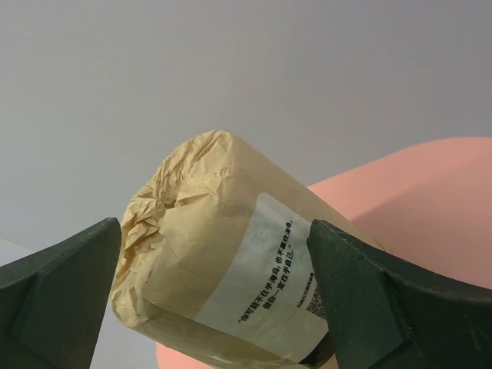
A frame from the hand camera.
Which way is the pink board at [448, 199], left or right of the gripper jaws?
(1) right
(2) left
1

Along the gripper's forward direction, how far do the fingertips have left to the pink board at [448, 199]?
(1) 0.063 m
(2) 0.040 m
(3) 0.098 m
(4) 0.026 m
4

